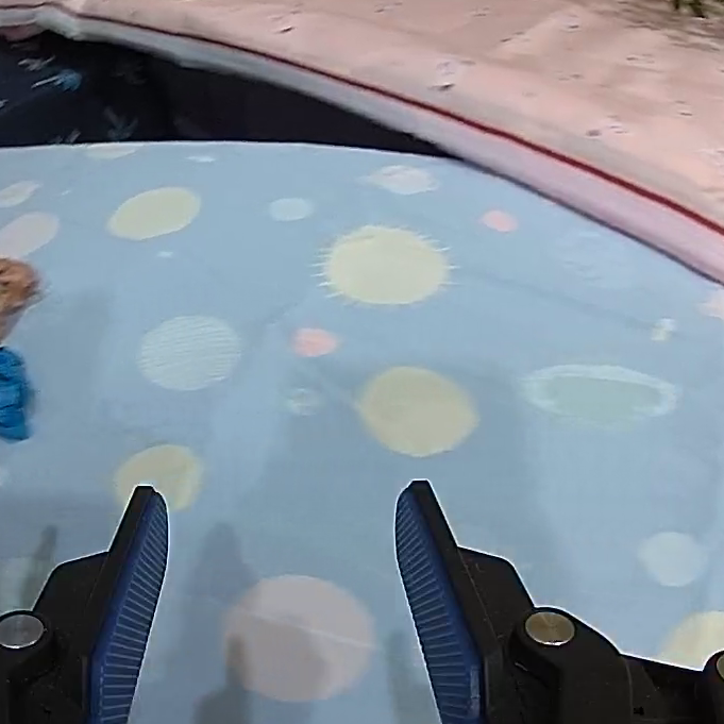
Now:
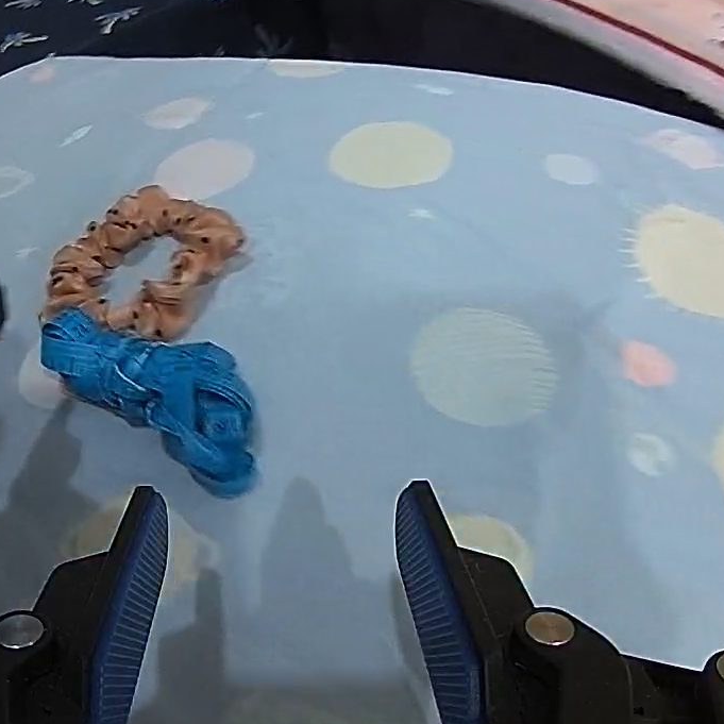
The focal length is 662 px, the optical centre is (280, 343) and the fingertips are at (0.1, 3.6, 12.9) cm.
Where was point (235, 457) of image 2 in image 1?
[12, 414]
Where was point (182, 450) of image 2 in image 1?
out of view
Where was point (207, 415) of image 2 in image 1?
out of view
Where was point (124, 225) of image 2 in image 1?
out of view
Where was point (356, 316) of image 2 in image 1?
[107, 327]
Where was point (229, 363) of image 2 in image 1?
[16, 359]
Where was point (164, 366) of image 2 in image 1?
out of view
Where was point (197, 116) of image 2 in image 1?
[27, 195]
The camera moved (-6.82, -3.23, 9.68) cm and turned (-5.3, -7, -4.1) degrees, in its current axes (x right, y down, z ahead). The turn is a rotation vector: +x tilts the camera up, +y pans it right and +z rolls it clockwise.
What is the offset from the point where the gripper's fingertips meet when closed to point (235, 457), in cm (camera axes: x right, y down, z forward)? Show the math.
Same point in image 1: (12, 414)
Lens distortion: too large to triangulate
Depth: about 17.5 cm
Right of the camera = (x - centre x) * depth / focal length = (235 - 280) * 17.5 / 662 = -1.2 cm
Down from the camera = (y - centre y) * depth / focal length = (457 - 343) * 17.5 / 662 = 3.0 cm
Offset = (right, down, depth) - fingertips = (-1.2, 3.0, 17.5) - (0.1, 3.6, 12.9) = (-1.3, -0.6, 4.6) cm
Between the fingers? no
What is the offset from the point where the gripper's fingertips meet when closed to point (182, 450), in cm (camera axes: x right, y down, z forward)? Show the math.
Same point in image 1: out of view, so can't triangulate
Depth: about 17.7 cm
Right of the camera = (x - centre x) * depth / focal length = (182 - 280) * 17.7 / 662 = -2.6 cm
Down from the camera = (y - centre y) * depth / focal length = (450 - 343) * 17.7 / 662 = 2.9 cm
Offset = (right, down, depth) - fingertips = (-2.6, 2.9, 17.7) - (0.1, 3.6, 12.9) = (-2.7, -0.7, 4.8) cm
Between the fingers? no
